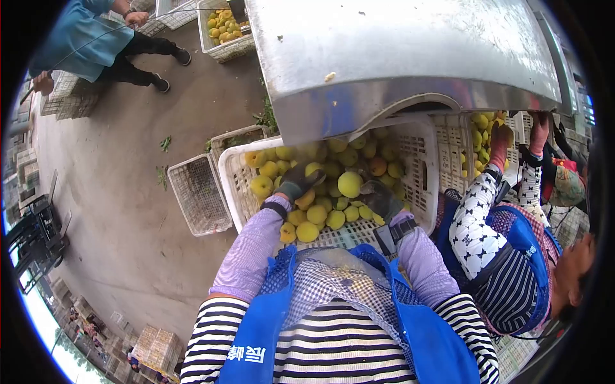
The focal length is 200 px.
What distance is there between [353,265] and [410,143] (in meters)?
0.432

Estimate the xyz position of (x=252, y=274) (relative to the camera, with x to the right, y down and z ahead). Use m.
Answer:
(-0.086, 0.143, 0.305)

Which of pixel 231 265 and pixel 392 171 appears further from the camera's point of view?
pixel 392 171

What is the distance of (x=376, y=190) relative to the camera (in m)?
0.401

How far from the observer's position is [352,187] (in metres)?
0.446

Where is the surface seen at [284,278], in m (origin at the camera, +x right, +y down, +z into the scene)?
(-0.026, 0.125, 0.260)

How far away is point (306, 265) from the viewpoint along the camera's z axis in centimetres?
25.4

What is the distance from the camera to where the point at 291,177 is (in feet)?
1.626

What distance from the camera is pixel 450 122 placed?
19.36 inches

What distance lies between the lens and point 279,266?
0.295 metres

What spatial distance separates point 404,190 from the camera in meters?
0.615

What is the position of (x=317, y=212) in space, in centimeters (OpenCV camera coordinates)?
(4.4, 6.5, 57.6)

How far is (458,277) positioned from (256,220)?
20.05 inches

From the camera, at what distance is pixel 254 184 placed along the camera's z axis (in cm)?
54.9

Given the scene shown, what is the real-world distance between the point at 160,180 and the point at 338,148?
1.576 meters

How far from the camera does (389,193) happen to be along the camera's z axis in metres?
0.421

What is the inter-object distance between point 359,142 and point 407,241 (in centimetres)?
32.5

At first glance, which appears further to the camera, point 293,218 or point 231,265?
point 293,218

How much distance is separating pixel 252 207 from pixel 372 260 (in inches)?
14.02

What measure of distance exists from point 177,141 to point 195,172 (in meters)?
0.312
